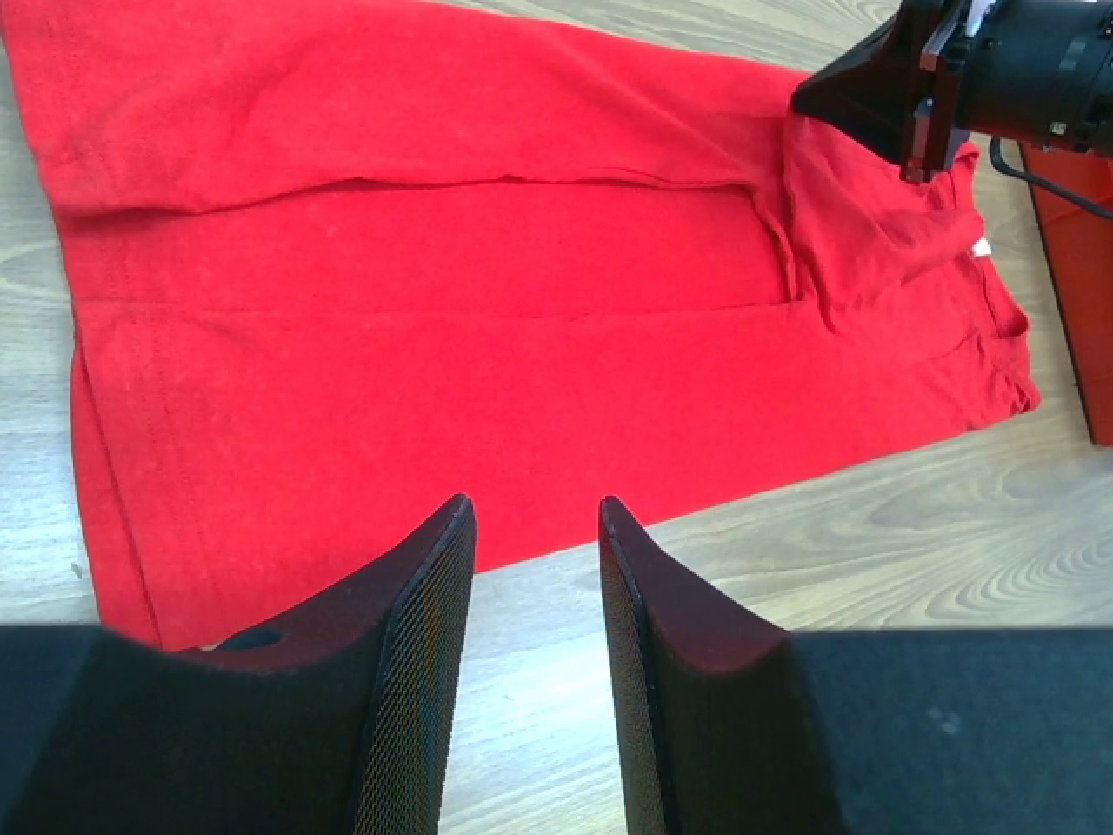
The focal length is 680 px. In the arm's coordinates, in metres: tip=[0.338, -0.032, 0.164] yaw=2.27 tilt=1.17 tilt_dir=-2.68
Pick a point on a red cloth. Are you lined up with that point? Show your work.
Red cloth: at (404, 256)
Where the gripper would land, going straight down: (373, 548)
Offset right in the image ≈ 0.005 m
Offset up in the image ≈ 0.127 m
Image right, in the arm's axes = (cos(yaw), sin(yaw)) = (cos(2.27), sin(2.27)) = (-0.644, 0.765)
Image up, in the arm's axes = (-sin(yaw), cos(yaw)) = (-0.765, -0.644)
Move = offset right × image right + offset up × image up = 0.005 × (-0.644, 0.765) + 0.127 × (-0.765, -0.644) = (-0.100, -0.078) m
Goal = tip + move = (0.338, -0.032) + (-0.100, -0.078) = (0.238, -0.110) m
Distance to move = √((-0.100)² + (-0.078)²) = 0.127 m
Lined up (within 0.02 m)? 0.127 ≥ 0.02, so no
